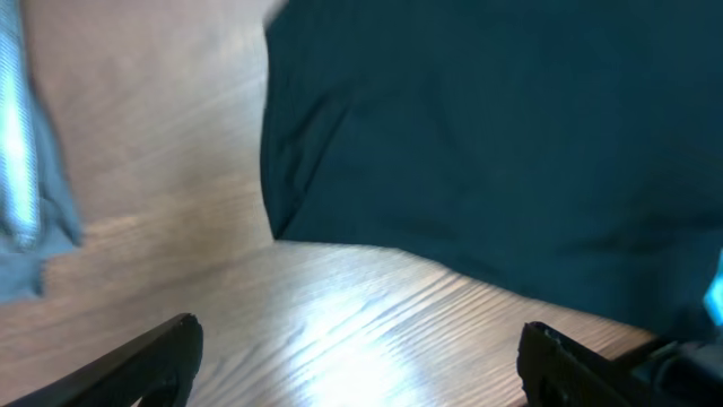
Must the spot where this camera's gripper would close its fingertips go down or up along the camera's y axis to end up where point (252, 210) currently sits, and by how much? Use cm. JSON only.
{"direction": "up", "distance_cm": 2.8}

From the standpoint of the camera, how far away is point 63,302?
31.5 centimetres

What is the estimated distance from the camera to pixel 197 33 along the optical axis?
12.35 inches

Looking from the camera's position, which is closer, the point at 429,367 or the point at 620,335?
the point at 429,367

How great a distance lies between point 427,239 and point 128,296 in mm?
290

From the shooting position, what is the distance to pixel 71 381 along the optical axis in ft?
0.197

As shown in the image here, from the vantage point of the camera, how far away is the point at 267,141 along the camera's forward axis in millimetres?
339

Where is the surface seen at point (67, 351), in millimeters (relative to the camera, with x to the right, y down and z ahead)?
(-261, 129, 320)

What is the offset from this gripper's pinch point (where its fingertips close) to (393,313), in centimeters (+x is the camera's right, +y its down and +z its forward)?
(3.4, 8.3, 29.7)

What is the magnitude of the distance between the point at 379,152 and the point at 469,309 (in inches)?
8.11

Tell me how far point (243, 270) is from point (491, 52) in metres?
0.335

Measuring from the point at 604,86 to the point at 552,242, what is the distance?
7.47 inches

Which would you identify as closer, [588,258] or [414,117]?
[414,117]

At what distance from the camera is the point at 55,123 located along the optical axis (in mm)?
297

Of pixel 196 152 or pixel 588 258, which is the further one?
pixel 588 258

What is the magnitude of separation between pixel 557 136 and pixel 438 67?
162 millimetres

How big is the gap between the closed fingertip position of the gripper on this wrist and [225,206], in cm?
27.5

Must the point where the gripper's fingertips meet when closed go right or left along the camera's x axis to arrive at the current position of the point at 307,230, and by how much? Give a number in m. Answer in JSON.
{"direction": "left", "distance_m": 0.053}

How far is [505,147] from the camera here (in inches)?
15.73

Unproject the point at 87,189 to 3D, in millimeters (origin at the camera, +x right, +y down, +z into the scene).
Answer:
(-234, -13, 309)

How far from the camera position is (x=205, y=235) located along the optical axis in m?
0.336

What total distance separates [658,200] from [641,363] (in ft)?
0.682

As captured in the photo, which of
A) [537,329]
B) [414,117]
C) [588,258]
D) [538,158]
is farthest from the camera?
[588,258]

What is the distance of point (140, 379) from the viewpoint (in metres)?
0.071

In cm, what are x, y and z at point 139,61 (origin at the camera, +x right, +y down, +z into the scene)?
(-18.8, -12.0, 30.6)

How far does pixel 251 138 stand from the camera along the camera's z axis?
33.5cm

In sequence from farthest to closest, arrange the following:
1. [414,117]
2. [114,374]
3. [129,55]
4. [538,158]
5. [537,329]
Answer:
[538,158] → [414,117] → [129,55] → [537,329] → [114,374]
